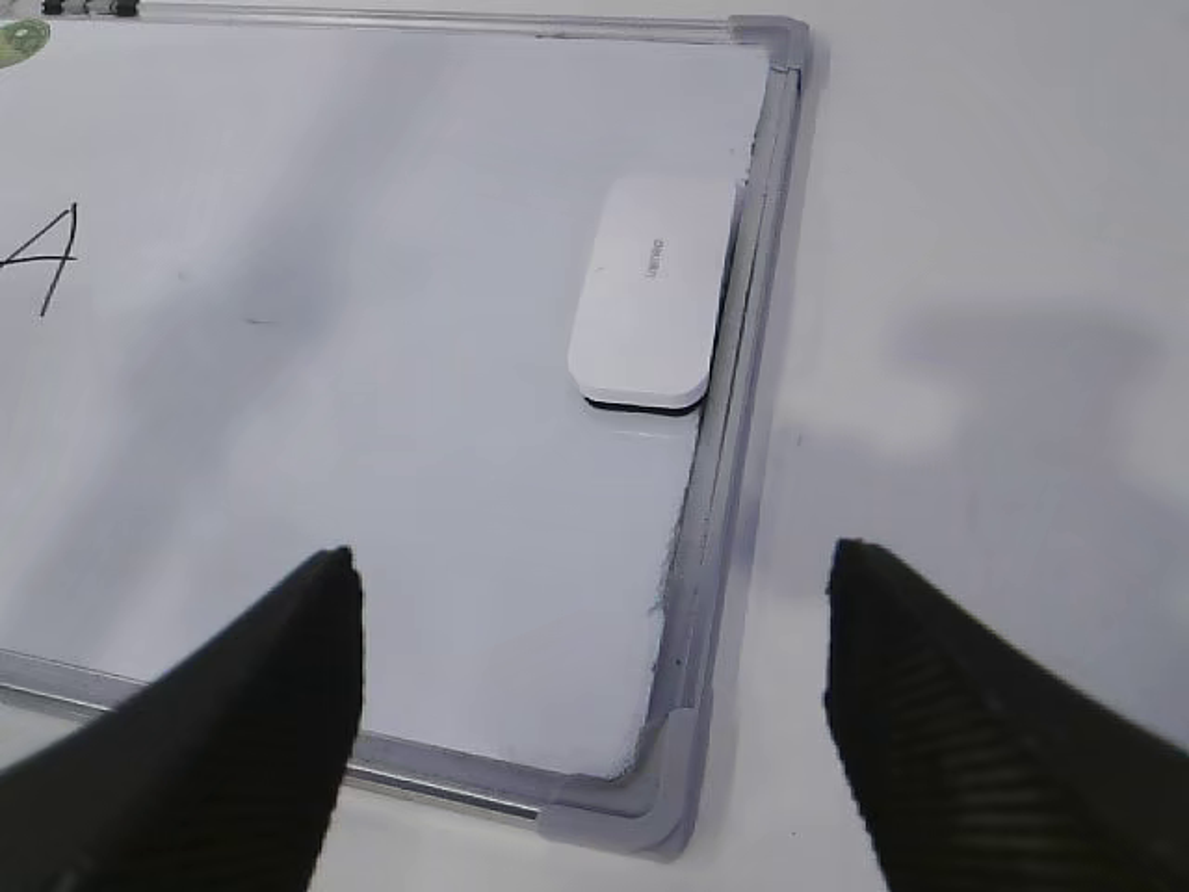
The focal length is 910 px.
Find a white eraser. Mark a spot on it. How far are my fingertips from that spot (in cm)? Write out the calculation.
Where the fingertips would meet: at (590, 603), depth: about 12.1 cm
White eraser: at (641, 339), depth: about 40.5 cm
Forward = object depth - fingertip depth = 40.5 - 12.1 = 28.4 cm
Right of the fingertips: about 2.0 cm
Down from the fingertips: about -5.8 cm
Straight-line distance = sqrt(forward^2 + right^2 + down^2) = sqrt(28.4^2 + 2.0^2 + (-5.8)^2) = 29.1 cm
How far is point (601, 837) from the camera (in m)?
0.309
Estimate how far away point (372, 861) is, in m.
0.328
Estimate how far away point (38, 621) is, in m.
0.386
